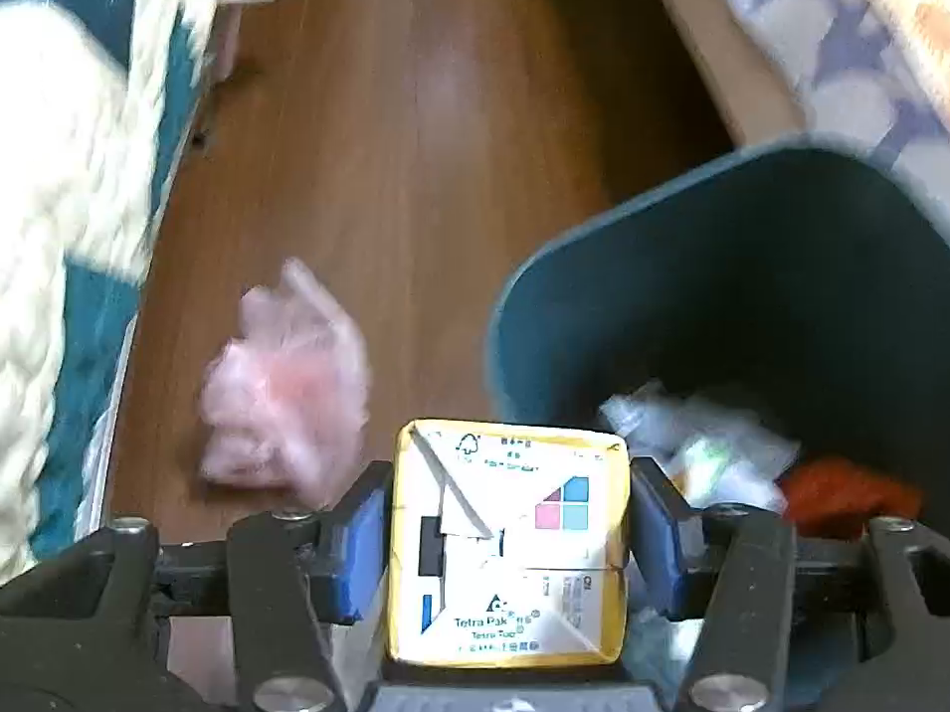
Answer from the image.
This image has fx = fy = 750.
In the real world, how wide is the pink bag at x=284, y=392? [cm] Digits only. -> 9.8
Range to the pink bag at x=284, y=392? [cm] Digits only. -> 45.0
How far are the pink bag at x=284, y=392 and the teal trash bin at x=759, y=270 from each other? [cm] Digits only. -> 29.4
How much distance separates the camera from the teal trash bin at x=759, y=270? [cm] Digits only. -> 39.6
